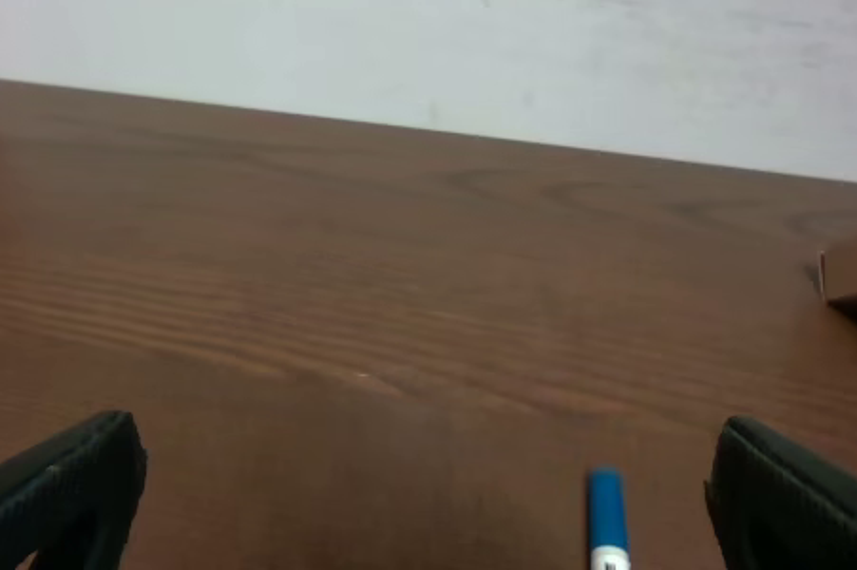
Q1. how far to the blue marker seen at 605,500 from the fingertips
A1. 21.0 cm.

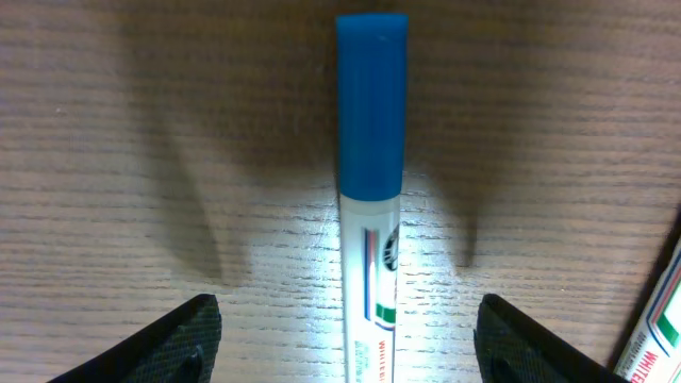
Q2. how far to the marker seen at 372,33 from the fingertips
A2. 7.1 cm.

